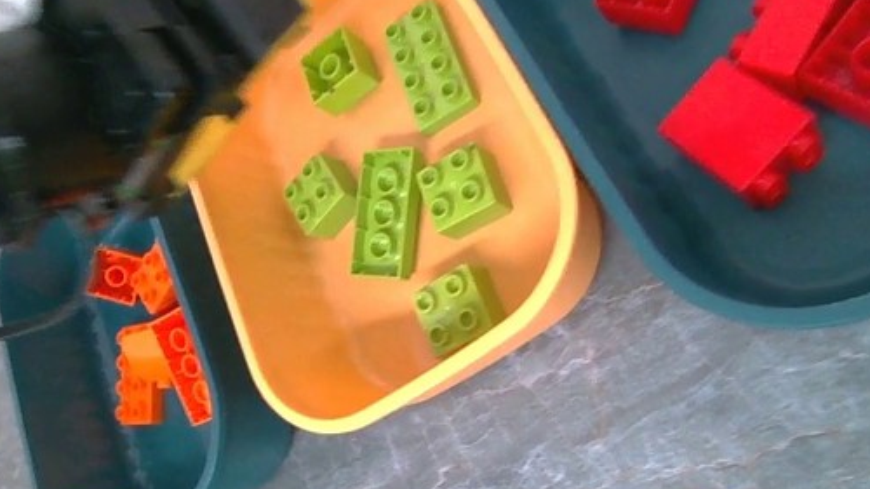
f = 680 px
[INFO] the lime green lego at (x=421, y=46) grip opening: 1.2 inches
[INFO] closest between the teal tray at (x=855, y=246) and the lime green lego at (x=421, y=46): The teal tray
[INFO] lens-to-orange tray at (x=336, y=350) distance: 13.5 inches
